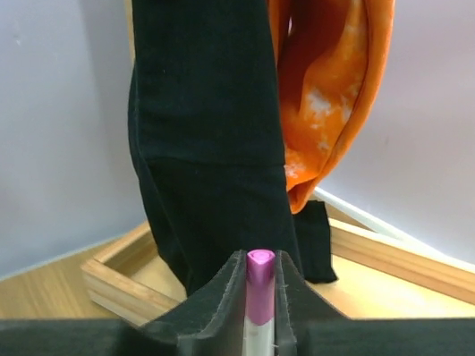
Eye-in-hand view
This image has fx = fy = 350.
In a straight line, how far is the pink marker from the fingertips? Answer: 25 millimetres
